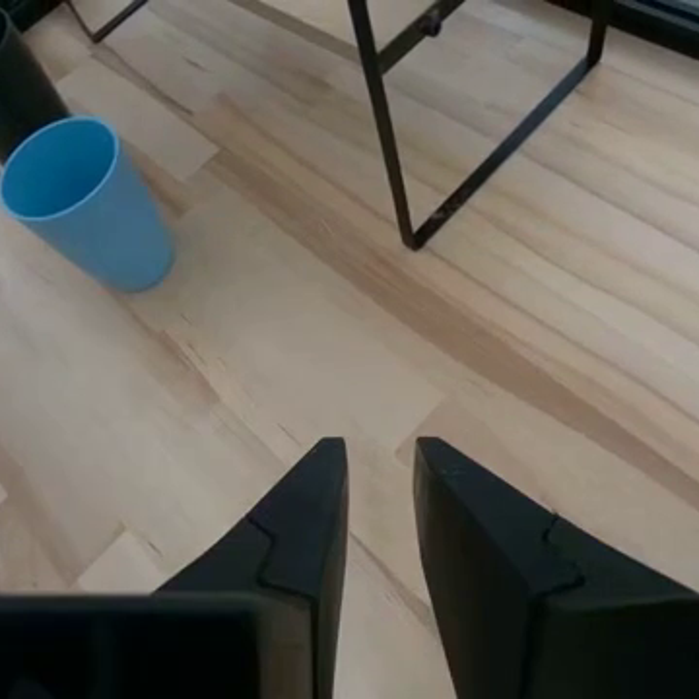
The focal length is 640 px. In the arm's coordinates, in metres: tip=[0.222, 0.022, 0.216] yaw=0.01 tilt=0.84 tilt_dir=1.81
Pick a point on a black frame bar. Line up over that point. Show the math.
Black frame bar: at (383, 59)
Where the gripper would land: (466, 594)
Gap right in the picture ≈ -0.011 m
Gap up in the picture ≈ 0.219 m
Picture right, in the arm's axes = (cos(yaw), sin(yaw)) = (cos(0.01), sin(0.01)) = (1.000, 0.010)
Picture up, in the arm's axes = (-sin(yaw), cos(yaw)) = (-0.010, 1.000)
Move = gap right × picture right + gap up × picture up = -0.011 × (1.000, 0.010) + 0.219 × (-0.010, 1.000) = (-0.013, 0.219) m
New position = tip + move = (0.222, 0.022) + (-0.013, 0.219) = (0.209, 0.241) m
Distance to move = √((-0.013)² + 0.219²) = 0.219 m
Lined up before moving (within 0.02 m)? 0.219 ≥ 0.02, so no
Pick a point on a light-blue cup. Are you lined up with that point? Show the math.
Light-blue cup: at (72, 220)
Where the gripper would land: (466, 594)
Gap right in the picture ≈ -0.201 m
Gap up in the picture ≈ 0.198 m
Picture right, in the arm's axes = (cos(yaw), sin(yaw)) = (cos(0.01), sin(0.01)) = (1.000, 0.010)
Picture up, in the arm's axes = (-sin(yaw), cos(yaw)) = (-0.010, 1.000)
Move = gap right × picture right + gap up × picture up = -0.201 × (1.000, 0.010) + 0.198 × (-0.010, 1.000) = (-0.203, 0.196) m
New position = tip + move = (0.222, 0.022) + (-0.203, 0.196) = (0.019, 0.218) m
Distance to move = √((-0.203)² + 0.196²) = 0.282 m
Lined up (within 0.02 m)? 0.282 ≥ 0.02, so no
